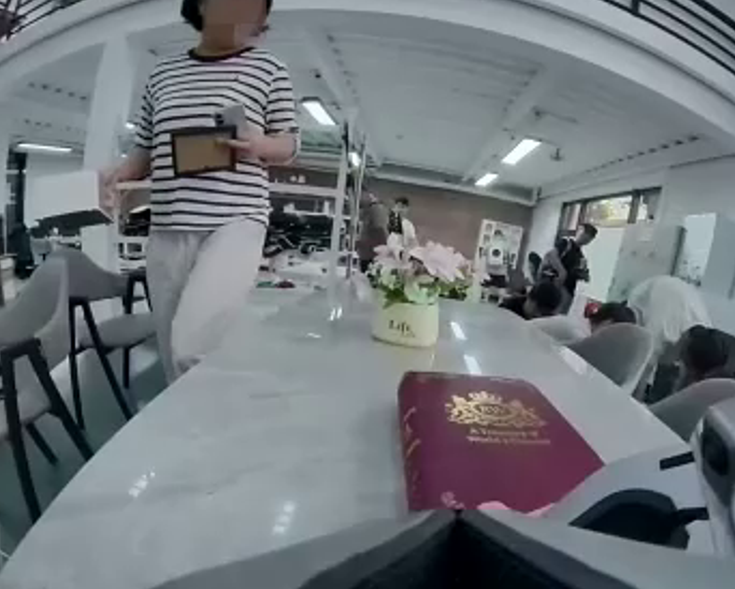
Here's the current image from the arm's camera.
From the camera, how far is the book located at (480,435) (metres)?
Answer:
0.24 m or so.
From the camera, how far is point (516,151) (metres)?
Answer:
3.88 m or so.
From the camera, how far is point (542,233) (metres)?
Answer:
4.87 m or so.
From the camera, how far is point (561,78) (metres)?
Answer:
2.40 m or so.
